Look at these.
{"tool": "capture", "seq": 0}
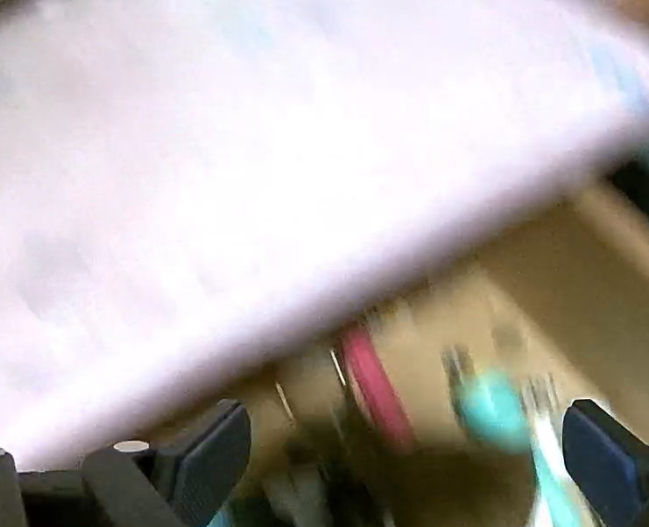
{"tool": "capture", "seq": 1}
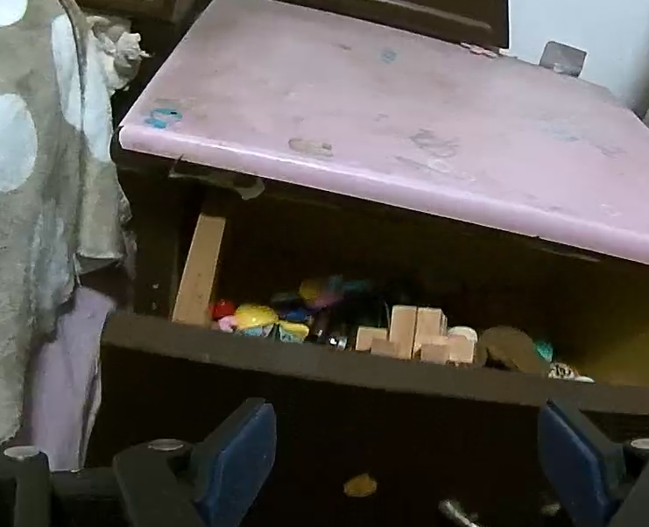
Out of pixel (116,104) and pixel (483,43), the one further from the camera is pixel (483,43).
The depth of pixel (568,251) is 0.398 metres.
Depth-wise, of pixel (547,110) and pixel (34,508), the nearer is pixel (34,508).
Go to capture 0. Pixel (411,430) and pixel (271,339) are 0.182 metres apart.
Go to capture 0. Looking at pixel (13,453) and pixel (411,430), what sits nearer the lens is pixel (13,453).
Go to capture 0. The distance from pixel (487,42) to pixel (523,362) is 0.201 metres.
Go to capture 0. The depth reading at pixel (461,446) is 0.360 metres.
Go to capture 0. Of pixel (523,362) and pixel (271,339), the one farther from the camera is pixel (523,362).
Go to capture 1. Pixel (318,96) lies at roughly 0.447 metres from the camera.
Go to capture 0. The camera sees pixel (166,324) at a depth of 0.223 metres.
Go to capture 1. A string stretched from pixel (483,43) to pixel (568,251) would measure 0.370 metres.
